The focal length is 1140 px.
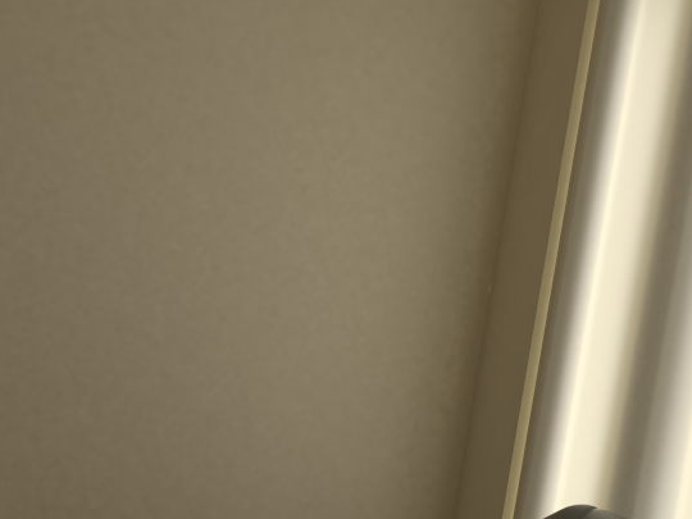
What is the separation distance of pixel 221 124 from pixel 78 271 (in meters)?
0.63

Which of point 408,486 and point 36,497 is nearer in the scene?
point 36,497

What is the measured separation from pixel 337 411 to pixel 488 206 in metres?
0.89

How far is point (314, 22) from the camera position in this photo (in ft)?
12.1

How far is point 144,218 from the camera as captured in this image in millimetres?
3579

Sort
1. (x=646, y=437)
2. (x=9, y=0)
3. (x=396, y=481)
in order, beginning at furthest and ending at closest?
(x=396, y=481), (x=9, y=0), (x=646, y=437)

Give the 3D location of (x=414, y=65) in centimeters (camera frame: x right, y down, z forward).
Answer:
(23, -65, 383)

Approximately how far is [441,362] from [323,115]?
0.94 meters

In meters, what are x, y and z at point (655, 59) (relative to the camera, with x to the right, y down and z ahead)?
(0.88, -0.57, 3.19)

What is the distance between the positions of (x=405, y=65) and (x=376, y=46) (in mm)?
120

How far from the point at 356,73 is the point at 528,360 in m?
1.10

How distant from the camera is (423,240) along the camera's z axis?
389cm

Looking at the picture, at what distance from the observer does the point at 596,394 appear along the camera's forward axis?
3.24 meters

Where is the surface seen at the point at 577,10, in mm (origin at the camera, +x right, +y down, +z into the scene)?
(752, -808, 3688)

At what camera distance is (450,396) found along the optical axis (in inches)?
157

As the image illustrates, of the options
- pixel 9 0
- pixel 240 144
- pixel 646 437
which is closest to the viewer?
pixel 646 437

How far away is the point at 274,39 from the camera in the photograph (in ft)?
12.0

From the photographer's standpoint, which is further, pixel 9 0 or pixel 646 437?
pixel 9 0

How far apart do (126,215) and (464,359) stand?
1266mm

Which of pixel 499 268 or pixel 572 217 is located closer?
pixel 572 217

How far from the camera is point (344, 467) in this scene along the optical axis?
3.87 meters

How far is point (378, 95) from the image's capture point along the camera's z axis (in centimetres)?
380

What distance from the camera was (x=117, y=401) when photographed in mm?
3600
